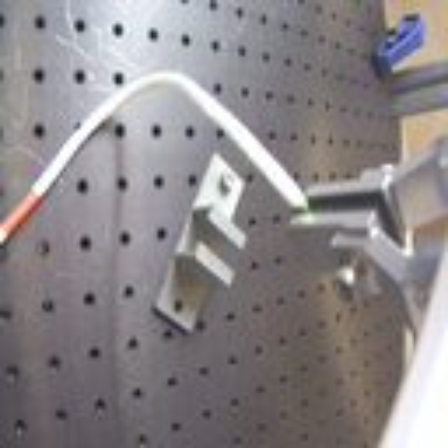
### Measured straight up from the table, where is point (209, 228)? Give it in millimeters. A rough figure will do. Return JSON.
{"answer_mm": 20}

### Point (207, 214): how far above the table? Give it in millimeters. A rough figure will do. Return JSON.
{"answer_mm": 24}

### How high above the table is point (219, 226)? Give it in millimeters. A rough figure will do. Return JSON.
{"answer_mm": 29}

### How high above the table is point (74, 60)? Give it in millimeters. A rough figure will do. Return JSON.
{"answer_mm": 0}

